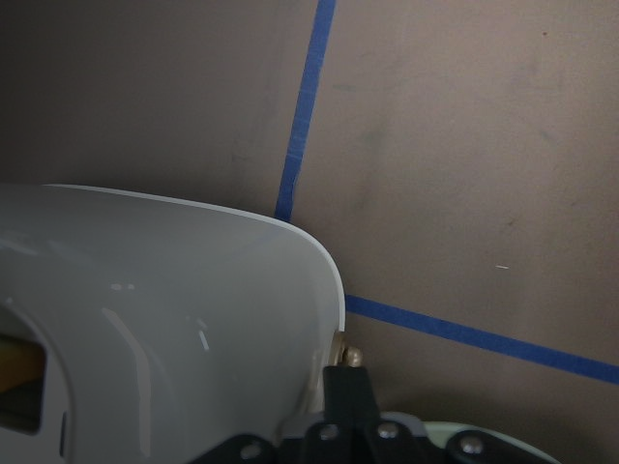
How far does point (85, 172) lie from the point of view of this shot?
29.2 cm.

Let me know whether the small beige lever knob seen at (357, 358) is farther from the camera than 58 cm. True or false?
False.

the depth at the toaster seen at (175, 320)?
12.9 cm.

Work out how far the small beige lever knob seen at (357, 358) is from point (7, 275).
18.3 cm.

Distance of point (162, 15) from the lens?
27.2 cm.

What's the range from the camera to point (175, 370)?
12.4 cm.

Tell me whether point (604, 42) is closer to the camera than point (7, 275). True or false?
False.

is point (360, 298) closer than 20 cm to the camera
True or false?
False.

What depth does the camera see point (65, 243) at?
13.6 cm.

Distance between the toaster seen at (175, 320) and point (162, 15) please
21.8 cm.

